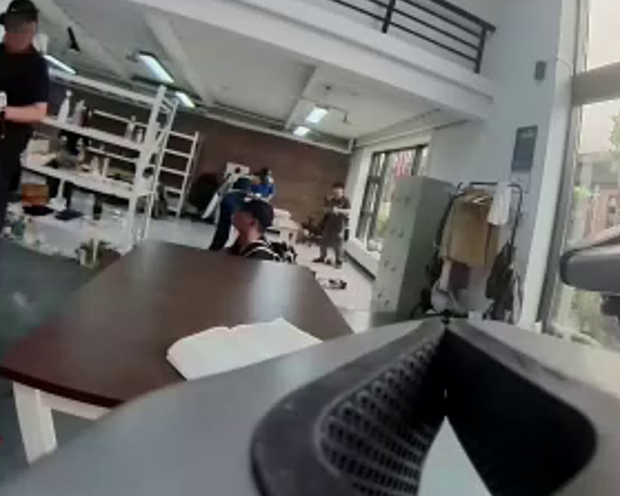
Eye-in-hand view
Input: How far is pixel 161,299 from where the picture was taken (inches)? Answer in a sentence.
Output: In camera coordinates, pixel 161,299 has a depth of 42 inches.
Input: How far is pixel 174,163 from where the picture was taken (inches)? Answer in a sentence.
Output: In camera coordinates, pixel 174,163 has a depth of 303 inches.
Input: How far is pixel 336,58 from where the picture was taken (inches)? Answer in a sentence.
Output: In camera coordinates, pixel 336,58 has a depth of 116 inches.
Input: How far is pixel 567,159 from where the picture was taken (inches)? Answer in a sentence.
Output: In camera coordinates, pixel 567,159 has a depth of 93 inches.
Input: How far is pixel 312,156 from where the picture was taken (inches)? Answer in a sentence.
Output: In camera coordinates, pixel 312,156 has a depth of 284 inches.
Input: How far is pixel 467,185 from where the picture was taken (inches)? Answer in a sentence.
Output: In camera coordinates, pixel 467,185 has a depth of 121 inches.
